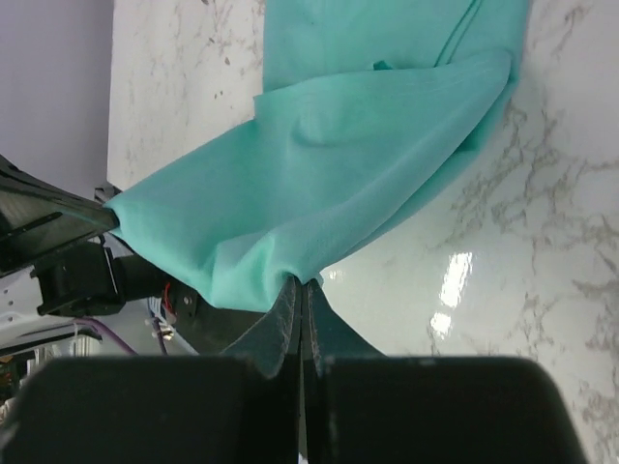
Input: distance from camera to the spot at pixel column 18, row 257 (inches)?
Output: The camera is 10.3 inches from the spot at pixel column 18, row 257.
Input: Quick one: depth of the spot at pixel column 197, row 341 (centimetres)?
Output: It's roughly 49.5 centimetres from the lens.
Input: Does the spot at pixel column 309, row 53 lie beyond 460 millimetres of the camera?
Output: No.
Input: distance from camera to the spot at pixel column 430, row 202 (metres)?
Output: It's 0.264 metres away.
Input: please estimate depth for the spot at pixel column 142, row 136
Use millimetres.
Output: Roughly 576 millimetres from the viewpoint.
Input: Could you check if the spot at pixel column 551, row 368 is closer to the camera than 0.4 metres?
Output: Yes.
